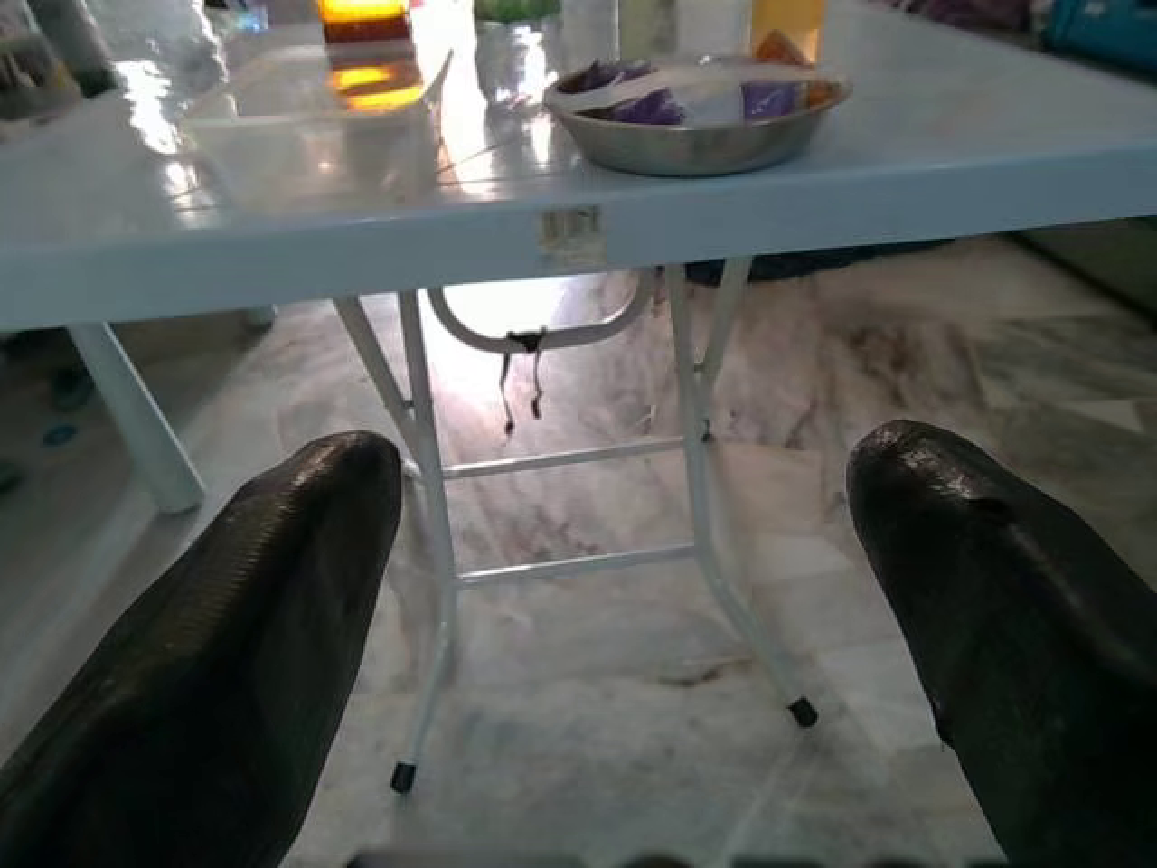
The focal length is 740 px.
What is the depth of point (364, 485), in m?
0.089
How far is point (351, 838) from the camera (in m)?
0.862
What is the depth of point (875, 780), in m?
0.874
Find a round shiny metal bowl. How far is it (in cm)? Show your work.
Position in the image: (640, 149)
Endpoints: (579, 147), (820, 122)
Size in the image = √((820 - 579)² + (147 - 122)²) = 242 px
True size ≈ 13.0 cm
Distance from the camera = focal length · true size / size in the image = 740 · 13.0 / 242 = 39.8 cm
